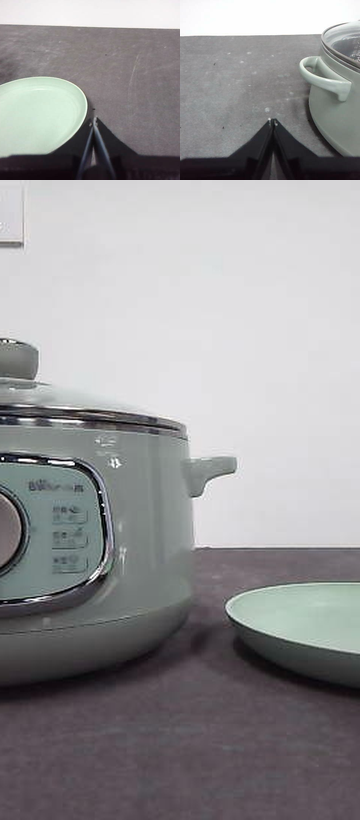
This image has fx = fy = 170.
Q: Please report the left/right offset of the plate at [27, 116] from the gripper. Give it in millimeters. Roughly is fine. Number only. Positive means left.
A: 114
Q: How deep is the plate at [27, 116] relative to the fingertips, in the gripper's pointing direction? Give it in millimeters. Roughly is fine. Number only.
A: 150
